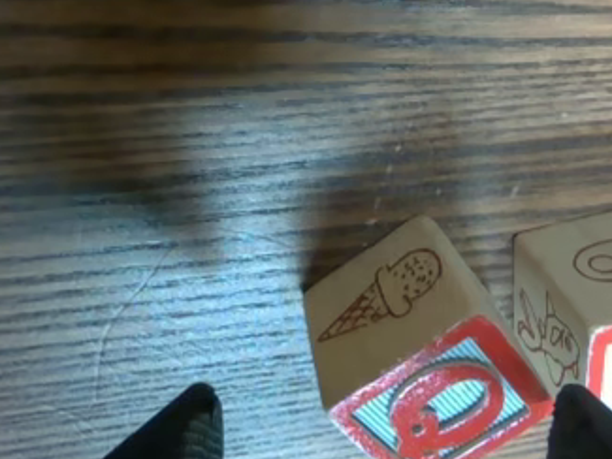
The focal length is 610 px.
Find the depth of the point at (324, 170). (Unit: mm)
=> 107 millimeters
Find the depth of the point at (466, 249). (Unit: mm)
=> 119 millimeters
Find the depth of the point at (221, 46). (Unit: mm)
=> 94 millimeters
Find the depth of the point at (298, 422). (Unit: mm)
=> 137 millimeters
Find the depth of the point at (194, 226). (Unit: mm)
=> 110 millimeters
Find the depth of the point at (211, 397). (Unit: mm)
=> 94 millimeters
